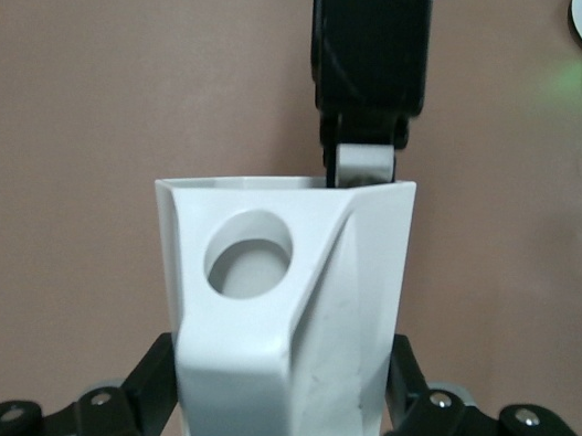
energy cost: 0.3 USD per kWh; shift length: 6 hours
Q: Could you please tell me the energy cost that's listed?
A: 0.3 USD per kWh
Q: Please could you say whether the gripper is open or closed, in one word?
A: Closed
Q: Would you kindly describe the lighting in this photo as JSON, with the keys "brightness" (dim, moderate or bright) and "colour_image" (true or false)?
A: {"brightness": "moderate", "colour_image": true}
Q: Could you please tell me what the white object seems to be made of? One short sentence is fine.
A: It seems to be made of smooth, hard plastic.
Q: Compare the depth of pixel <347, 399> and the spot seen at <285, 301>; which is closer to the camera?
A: the spot seen at <285, 301>
